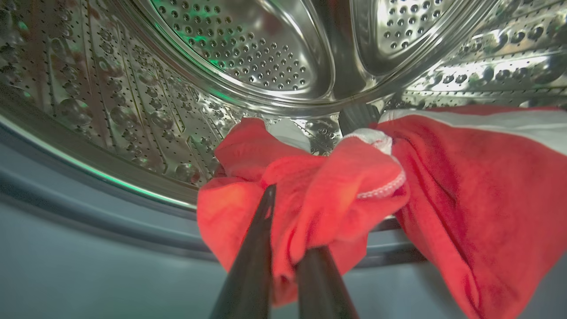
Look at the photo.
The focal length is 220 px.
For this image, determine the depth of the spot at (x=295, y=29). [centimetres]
30.9 centimetres

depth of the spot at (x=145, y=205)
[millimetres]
140 millimetres

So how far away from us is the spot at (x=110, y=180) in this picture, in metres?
0.134 metres

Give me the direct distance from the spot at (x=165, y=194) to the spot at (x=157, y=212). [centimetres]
1.5 centimetres

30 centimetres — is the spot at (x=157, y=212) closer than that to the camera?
yes

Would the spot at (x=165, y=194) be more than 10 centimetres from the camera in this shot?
yes

